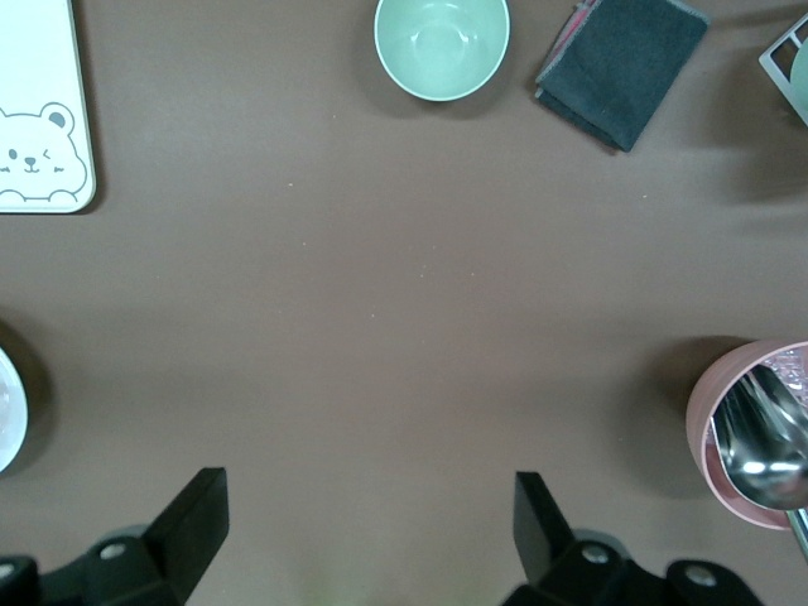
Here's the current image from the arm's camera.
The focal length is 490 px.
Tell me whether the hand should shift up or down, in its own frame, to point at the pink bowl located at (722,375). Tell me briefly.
Go down.
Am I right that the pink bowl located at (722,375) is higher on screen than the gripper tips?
Yes.
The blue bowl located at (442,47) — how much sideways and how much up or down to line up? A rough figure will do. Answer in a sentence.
The move is 0.05 meters to the right and 0.28 meters up.
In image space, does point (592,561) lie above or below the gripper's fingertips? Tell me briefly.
Point (592,561) appears below the gripper's fingertips in the picture.
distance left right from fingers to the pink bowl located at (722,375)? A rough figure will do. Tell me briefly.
It's 0.32 meters to the right.
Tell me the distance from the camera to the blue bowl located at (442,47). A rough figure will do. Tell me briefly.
Estimated at 0.48 meters.
